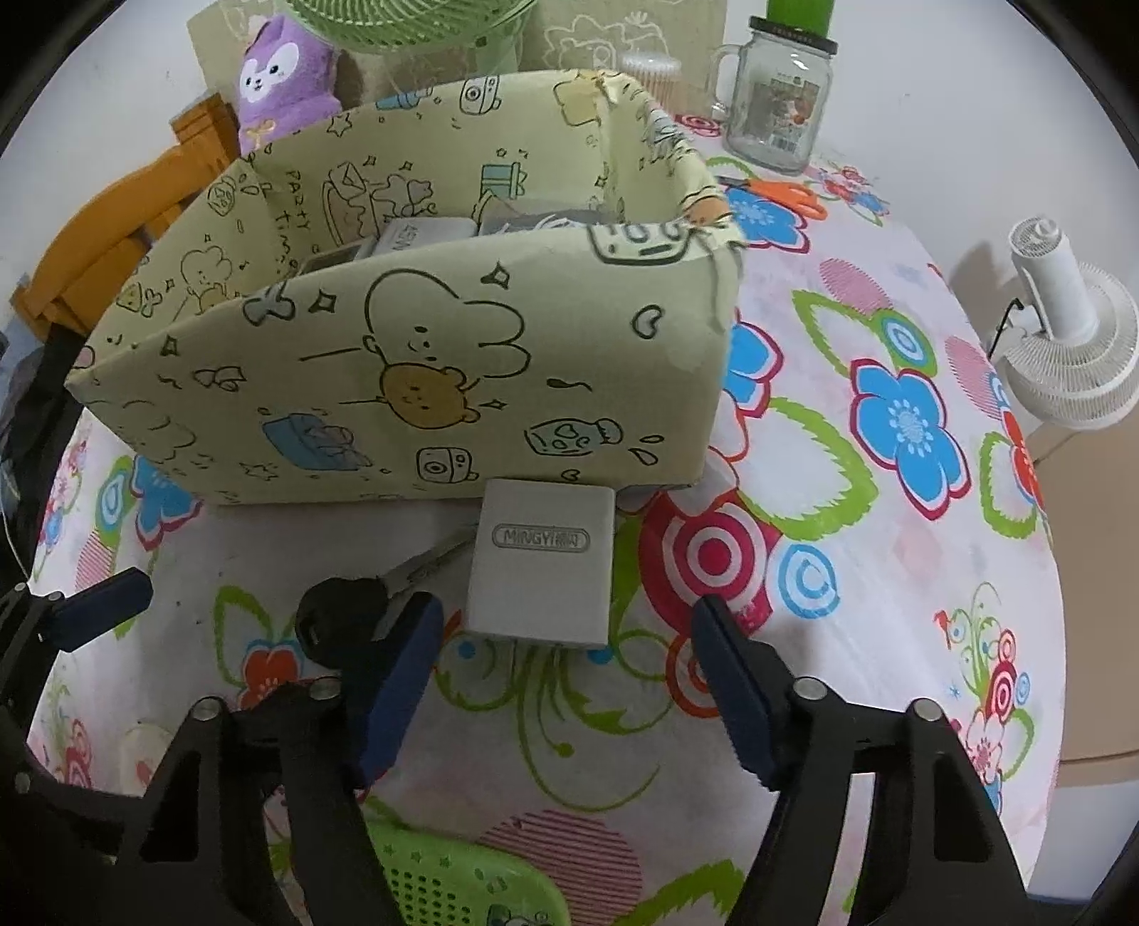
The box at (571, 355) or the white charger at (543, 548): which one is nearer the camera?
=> The box
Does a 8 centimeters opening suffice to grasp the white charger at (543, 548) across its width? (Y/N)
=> Y
